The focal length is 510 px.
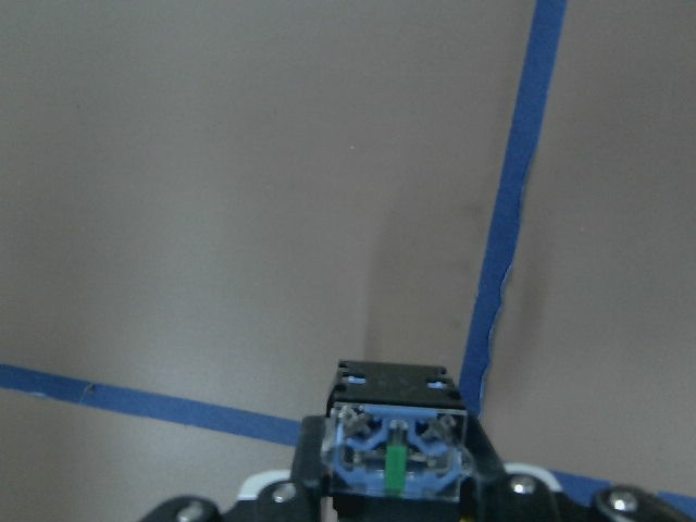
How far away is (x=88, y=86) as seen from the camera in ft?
0.596

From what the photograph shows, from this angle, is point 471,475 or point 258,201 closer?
point 471,475

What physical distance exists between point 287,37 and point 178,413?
0.465 feet

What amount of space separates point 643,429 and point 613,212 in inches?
2.99

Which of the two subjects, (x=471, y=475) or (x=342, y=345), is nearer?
(x=471, y=475)

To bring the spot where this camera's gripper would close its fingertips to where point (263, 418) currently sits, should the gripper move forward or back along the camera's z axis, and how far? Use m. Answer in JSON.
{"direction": "forward", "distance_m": 0.026}

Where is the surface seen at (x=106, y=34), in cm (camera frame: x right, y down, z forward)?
(-8.7, -8.2, 18.0)

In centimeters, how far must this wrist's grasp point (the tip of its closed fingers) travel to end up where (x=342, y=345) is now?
3.8

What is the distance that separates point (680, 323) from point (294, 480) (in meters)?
0.139

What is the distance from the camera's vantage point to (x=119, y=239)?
0.185m

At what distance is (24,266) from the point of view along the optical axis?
0.190 metres

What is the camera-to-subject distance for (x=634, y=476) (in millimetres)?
176

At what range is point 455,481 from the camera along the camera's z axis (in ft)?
0.404

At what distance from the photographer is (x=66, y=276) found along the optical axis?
188 mm

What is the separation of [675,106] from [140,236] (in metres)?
0.189

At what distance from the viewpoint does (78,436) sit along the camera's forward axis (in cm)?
19.3

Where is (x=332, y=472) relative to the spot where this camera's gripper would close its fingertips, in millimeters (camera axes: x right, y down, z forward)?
(-16, -7, -38)

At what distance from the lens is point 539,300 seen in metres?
0.174

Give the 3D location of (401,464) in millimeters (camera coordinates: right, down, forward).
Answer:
(12, 48, 120)

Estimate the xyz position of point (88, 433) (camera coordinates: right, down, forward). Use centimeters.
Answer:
(-10.0, 6.5, 19.3)

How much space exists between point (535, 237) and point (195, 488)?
155 millimetres

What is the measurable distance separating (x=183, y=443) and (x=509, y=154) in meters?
0.158

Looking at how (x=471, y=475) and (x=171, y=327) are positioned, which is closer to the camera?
(x=471, y=475)

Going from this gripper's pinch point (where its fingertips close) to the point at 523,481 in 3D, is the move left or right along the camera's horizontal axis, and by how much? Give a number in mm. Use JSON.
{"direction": "right", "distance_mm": 27}

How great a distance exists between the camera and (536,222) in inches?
6.77
